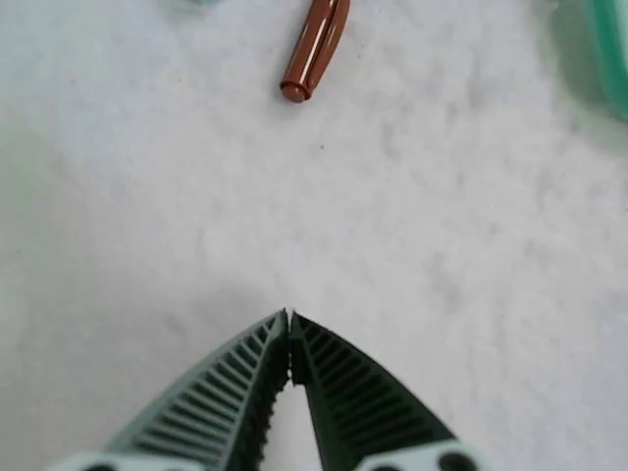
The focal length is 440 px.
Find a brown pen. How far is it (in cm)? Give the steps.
Location: (314, 50)
Edges: (297, 41), (333, 55)
Size in the image = sqrt((333 - 297)^2 + (55 - 41)^2) = 39 px
Actual size ≈ 1.3 cm
Depth = focal length * actual size / size in the image = 440 * 1.3 / 39 = 14.7 cm
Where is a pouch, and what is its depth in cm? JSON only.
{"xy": [614, 50], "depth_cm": 14.8}
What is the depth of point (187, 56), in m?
0.161
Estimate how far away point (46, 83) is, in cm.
16.0
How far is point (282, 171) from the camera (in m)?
0.152
